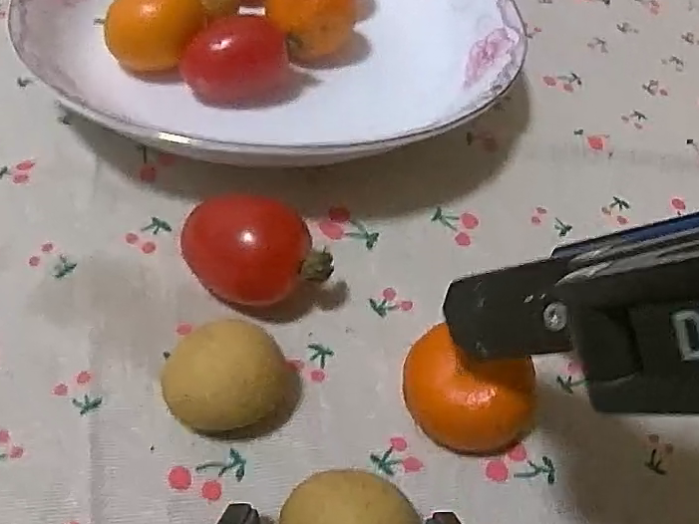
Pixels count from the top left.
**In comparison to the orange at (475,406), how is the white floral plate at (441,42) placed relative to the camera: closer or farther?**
Farther.

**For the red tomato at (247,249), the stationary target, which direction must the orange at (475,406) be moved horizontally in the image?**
Left.

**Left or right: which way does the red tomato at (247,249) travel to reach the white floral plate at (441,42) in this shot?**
Right.

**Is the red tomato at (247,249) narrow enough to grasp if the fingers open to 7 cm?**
Yes.

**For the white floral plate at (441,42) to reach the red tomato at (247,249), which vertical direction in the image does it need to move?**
Down.

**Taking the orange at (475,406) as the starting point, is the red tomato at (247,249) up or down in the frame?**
Up.

